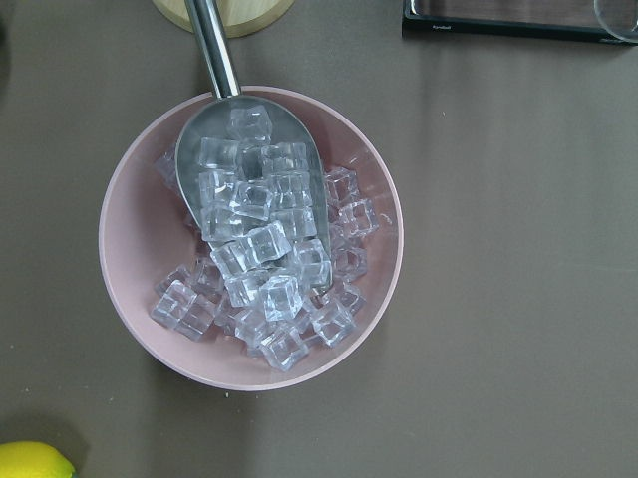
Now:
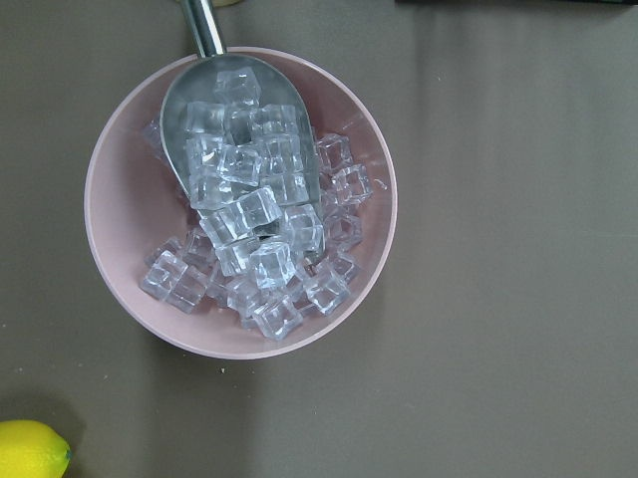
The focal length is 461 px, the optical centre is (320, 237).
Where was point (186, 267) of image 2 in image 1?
[195, 296]
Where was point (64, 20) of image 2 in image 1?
[79, 48]
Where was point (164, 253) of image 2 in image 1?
[175, 282]
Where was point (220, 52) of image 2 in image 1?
[235, 93]
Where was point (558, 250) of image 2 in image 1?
[558, 283]
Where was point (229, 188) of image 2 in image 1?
[240, 221]
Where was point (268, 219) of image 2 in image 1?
[278, 254]
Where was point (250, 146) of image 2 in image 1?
[261, 182]
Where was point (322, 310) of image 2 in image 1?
[327, 341]
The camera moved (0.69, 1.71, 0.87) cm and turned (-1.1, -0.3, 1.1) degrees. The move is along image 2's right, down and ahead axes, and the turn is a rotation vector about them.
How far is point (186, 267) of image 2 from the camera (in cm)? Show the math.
Match in image 1: (195, 296)
Lens distortion: small
Corrected for the turn = (195, 296) rotated by (1.1, 0.3, -1.1) degrees = (199, 289)
Shift in y = 289 - 267 = 22 px
Pixels from centre = 289 - 237 = 52 px
Depth = (focal length * move down - pixels from centre * move ahead) / shift = (461 * 1.71 - 52 * 0.87) / 22 = (788.31 - 45.24) / 22 = 743.07 / 22 = 33.8 cm
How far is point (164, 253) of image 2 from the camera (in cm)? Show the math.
Match in image 1: (175, 282)
Lens distortion: small
Corrected for the turn = (175, 282) rotated by (1.1, 0.3, -1.1) degrees = (179, 276)
Shift in y = 276 - 253 = 23 px
Pixels from centre = 276 - 237 = 39 px
Depth = (focal length * move down - pixels from centre * move ahead) / shift = (461 * 1.71 - 39 * 0.87) / 23 = (788.31 - 33.93) / 23 = 754.38 / 23 = 32.8 cm
